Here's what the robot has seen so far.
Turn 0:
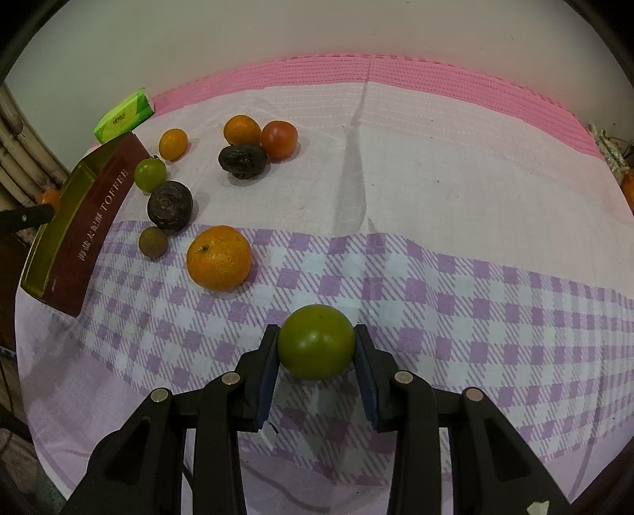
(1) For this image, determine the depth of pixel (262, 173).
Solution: 188 millimetres.
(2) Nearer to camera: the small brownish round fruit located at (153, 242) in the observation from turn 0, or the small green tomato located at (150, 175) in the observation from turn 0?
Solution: The small brownish round fruit.
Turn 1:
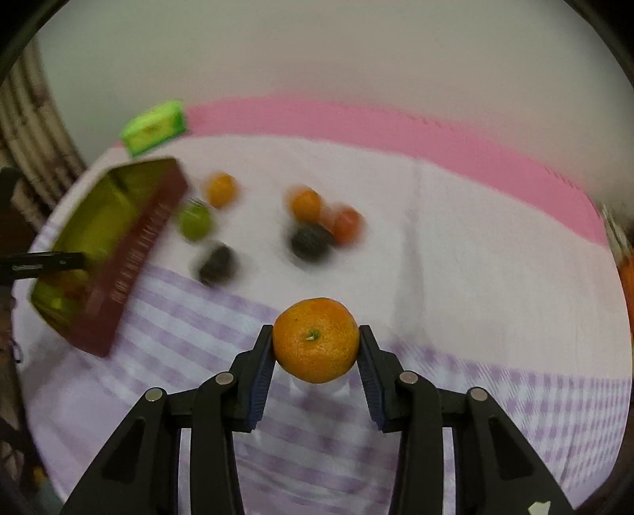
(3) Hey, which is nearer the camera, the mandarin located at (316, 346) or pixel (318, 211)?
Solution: The mandarin located at (316, 346).
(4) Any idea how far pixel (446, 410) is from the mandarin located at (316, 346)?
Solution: 56 millimetres.
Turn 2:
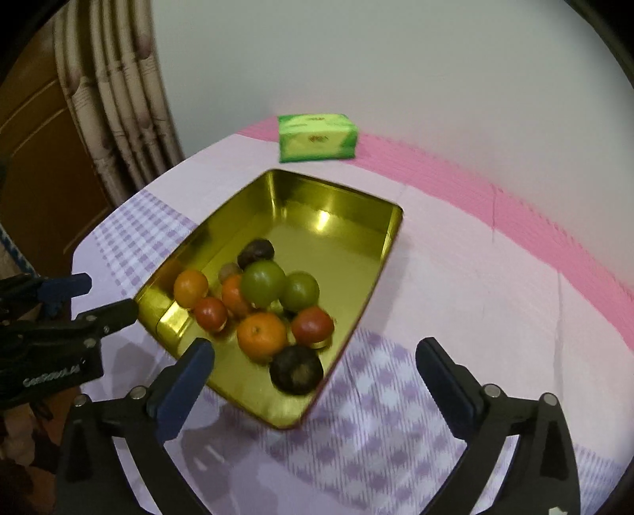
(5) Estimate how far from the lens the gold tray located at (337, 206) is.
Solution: 284 millimetres.
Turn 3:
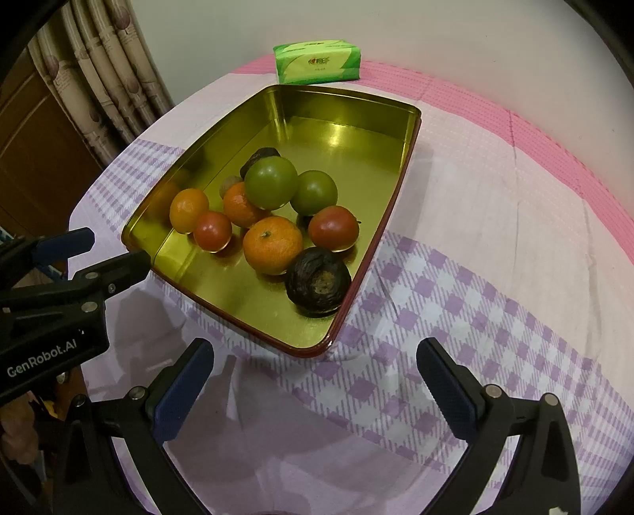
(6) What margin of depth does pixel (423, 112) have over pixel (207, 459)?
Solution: 138 millimetres.
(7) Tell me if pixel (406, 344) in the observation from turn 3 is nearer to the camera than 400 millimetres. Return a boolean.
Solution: True
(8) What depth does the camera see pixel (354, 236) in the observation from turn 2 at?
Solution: 277 millimetres.
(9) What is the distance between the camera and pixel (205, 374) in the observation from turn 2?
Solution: 94 millimetres.
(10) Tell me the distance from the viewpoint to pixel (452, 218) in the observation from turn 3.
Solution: 179 millimetres.
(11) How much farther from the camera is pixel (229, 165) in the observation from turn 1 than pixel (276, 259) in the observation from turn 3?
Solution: 143 millimetres.
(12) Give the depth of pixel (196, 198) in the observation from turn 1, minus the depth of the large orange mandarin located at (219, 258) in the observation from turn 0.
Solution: 136 millimetres.
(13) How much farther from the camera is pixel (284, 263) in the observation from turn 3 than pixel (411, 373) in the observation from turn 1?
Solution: 74 millimetres.
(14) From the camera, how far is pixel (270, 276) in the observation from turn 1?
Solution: 201 millimetres.
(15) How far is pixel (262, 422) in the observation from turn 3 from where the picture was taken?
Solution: 129 millimetres.
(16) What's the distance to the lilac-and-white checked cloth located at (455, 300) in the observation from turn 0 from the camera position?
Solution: 124 millimetres.
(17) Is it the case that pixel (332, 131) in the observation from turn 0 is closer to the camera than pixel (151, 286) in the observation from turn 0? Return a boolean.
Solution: False
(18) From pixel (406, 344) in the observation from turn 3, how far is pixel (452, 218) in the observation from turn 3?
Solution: 113 millimetres.
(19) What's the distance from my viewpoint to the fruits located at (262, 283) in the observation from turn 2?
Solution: 178 millimetres.
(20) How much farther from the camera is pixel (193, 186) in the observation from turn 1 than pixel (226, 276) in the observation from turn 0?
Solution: 146 millimetres.
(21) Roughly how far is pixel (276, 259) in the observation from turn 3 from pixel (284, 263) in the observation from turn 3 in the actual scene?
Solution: 5 millimetres.
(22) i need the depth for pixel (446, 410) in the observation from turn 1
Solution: 62 millimetres.
